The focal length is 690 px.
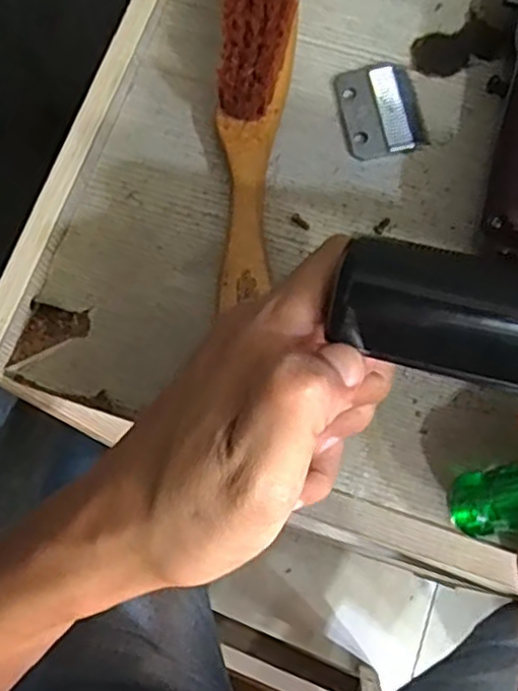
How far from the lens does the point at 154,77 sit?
0.353 metres

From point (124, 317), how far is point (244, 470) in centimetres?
14.5

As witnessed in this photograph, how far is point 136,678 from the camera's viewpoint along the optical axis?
1.803 ft

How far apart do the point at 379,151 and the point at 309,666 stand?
0.847m

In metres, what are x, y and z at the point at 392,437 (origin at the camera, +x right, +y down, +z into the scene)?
(0.057, 0.039, 0.292)

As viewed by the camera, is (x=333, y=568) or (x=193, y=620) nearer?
(x=193, y=620)

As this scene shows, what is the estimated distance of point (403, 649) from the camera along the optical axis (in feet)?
3.571

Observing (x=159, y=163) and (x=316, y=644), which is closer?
(x=159, y=163)

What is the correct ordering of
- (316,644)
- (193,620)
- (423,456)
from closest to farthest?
(423,456), (193,620), (316,644)

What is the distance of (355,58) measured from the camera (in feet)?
1.138

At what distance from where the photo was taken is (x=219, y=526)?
0.668ft

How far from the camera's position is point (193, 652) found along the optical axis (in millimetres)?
579

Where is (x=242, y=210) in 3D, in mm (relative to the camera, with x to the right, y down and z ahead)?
(-7, -59, 313)

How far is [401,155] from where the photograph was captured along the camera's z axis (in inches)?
12.92

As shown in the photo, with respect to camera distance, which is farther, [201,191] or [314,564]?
[314,564]

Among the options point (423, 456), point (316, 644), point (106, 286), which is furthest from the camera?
point (316, 644)

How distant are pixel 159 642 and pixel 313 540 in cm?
59.7

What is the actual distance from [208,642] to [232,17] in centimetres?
50.2

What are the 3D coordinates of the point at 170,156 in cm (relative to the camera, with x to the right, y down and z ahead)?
(-4.2, -8.9, 33.9)

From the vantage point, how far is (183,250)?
325mm

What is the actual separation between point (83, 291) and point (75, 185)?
0.161ft

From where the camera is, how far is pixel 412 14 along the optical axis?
35.1 centimetres

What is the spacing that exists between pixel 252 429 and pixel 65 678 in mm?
443
